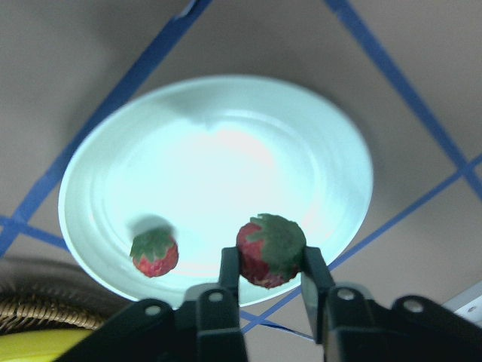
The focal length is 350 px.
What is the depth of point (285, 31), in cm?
18.7
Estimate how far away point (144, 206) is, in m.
0.228
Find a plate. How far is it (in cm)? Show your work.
Position in the image: (205, 154)
Edge pixels: (61, 229), (363, 140)
Span in pixels = √((363 - 61)² + (229 - 140)²) = 315 px
Real span ≈ 18.5 cm
Depth = focal length · real span / span in pixels = 350 · 18.5 / 315 = 20.6 cm
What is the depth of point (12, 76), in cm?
17.3
